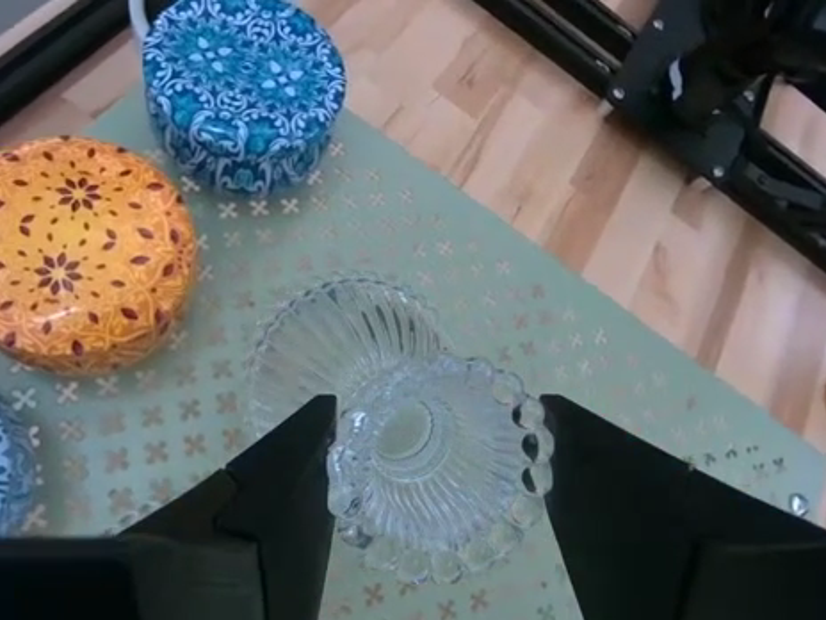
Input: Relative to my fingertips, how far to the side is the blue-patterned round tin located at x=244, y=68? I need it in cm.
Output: 5.7 left
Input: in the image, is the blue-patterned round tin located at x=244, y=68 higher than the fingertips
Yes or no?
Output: Yes.
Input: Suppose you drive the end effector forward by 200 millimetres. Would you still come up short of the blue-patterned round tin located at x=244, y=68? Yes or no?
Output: No.
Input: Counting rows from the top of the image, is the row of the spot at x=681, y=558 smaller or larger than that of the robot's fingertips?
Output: Larger.
